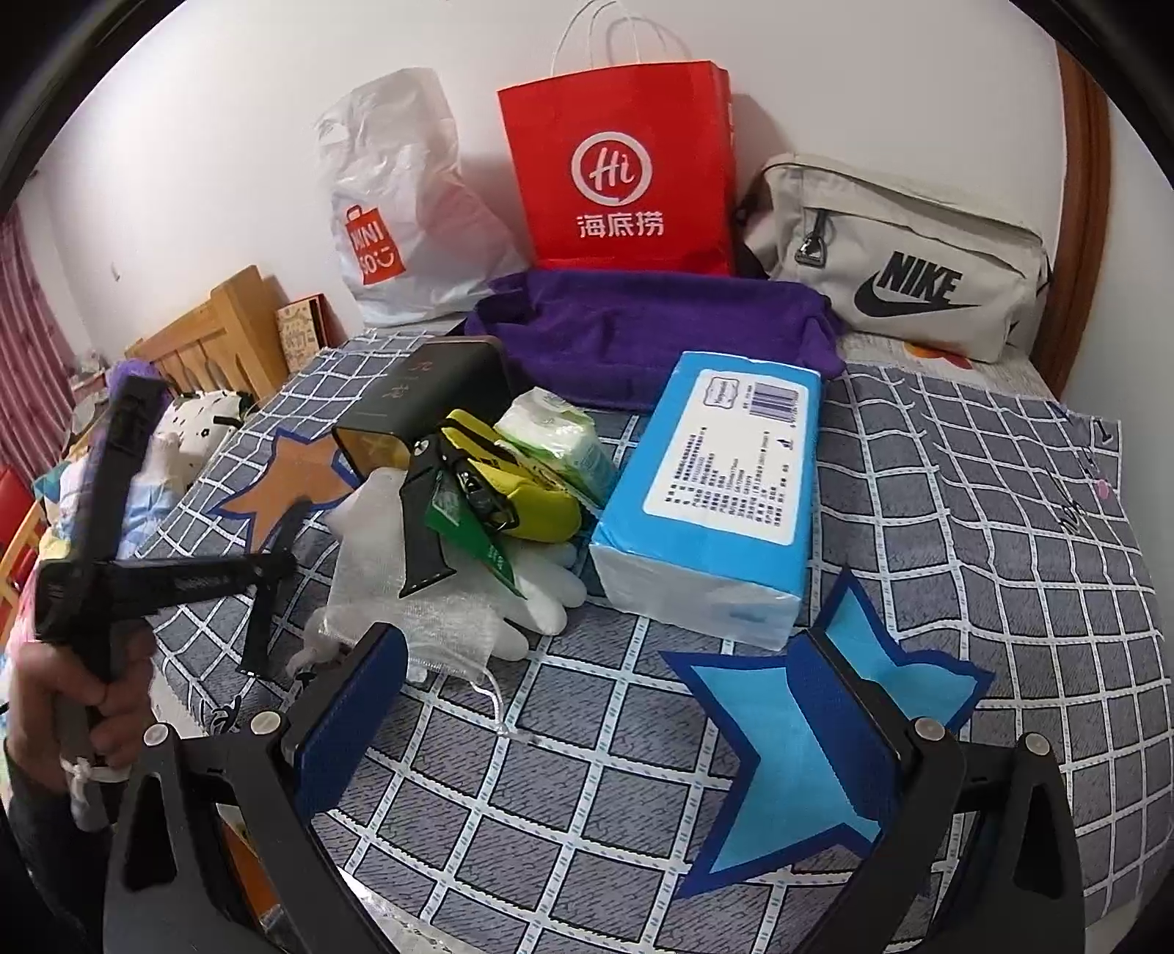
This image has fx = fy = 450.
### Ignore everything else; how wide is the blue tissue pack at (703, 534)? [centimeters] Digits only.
8.6

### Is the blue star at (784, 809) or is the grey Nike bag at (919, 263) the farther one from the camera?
grey Nike bag

